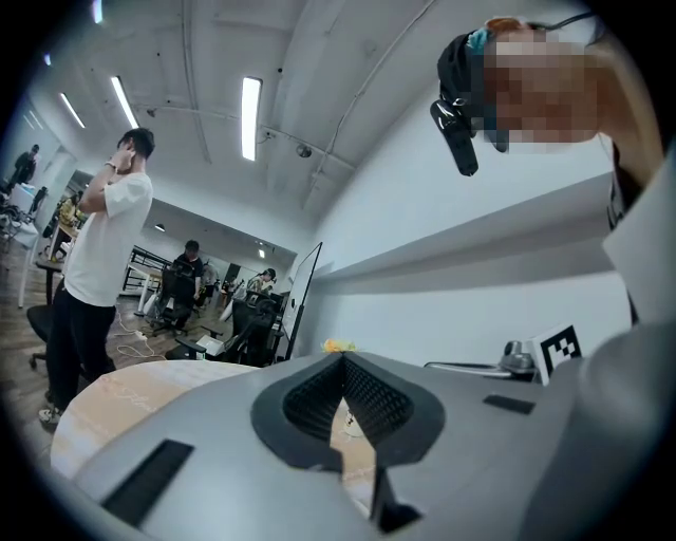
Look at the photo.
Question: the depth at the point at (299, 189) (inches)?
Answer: 108.4 inches

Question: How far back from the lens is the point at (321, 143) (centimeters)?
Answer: 172.5 centimeters

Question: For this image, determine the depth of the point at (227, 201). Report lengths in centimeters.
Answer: 258.9 centimeters

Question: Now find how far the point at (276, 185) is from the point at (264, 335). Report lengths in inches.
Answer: 104.8 inches

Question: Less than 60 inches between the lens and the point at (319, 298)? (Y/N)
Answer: N

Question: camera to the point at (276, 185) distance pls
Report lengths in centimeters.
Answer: 276.2 centimeters

